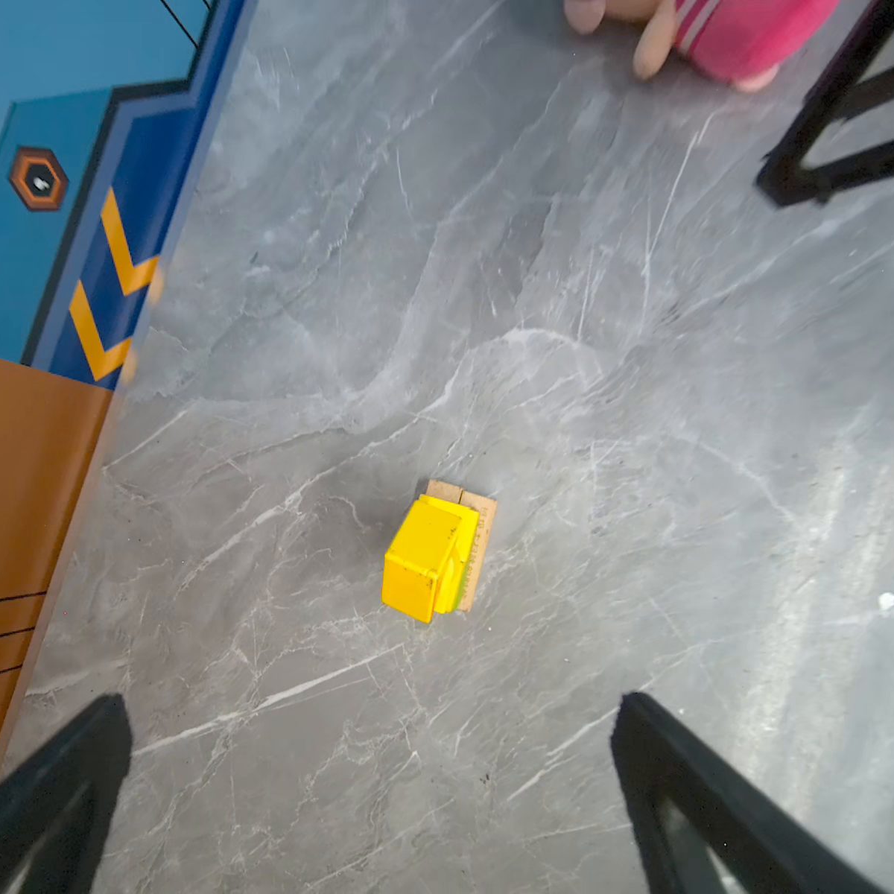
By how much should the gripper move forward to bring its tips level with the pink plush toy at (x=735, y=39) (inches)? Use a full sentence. The gripper's remaining advance to be level with the pink plush toy at (x=735, y=39) is 12.4 in.
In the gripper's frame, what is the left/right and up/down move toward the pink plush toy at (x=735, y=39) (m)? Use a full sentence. To line the gripper up with the pink plush toy at (x=735, y=39) in its own frame, it should move 0.229 m to the right and 0.156 m up.
